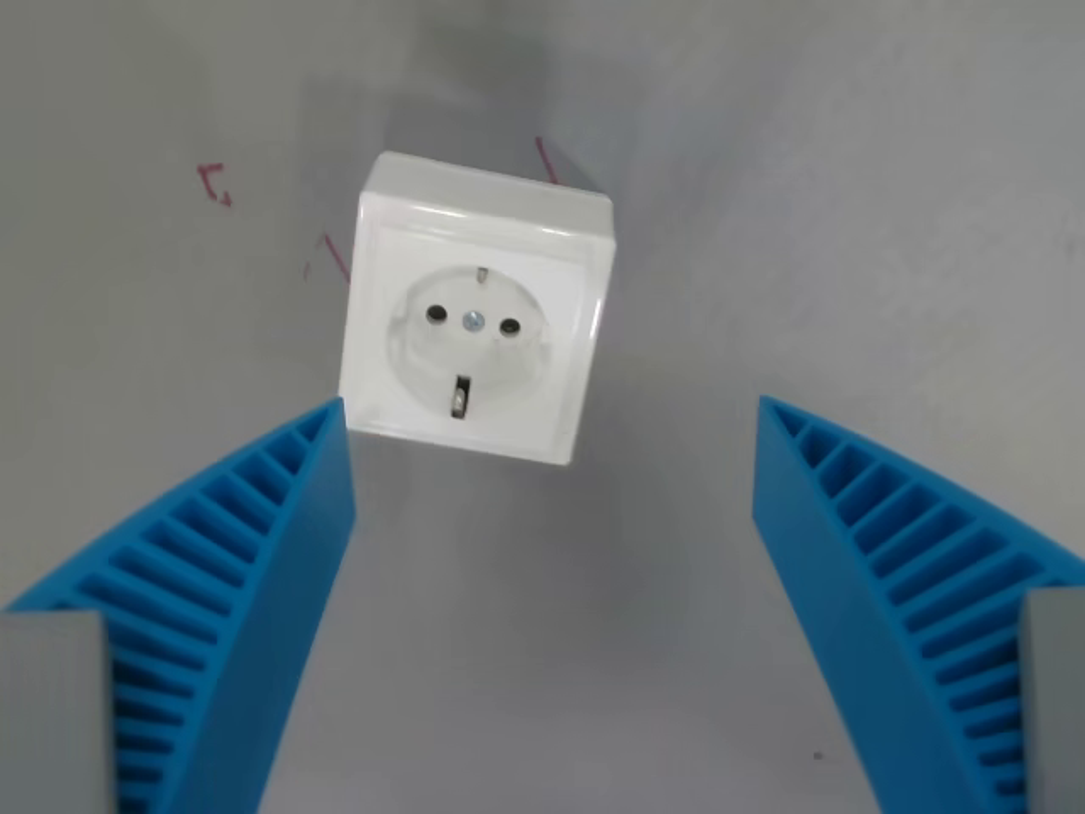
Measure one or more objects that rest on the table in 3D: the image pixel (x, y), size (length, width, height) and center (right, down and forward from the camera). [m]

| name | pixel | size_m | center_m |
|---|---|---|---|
| white power socket | [477, 295] | [0.062, 0.059, 0.051] | [-0.017, -0.028, 0.267] |

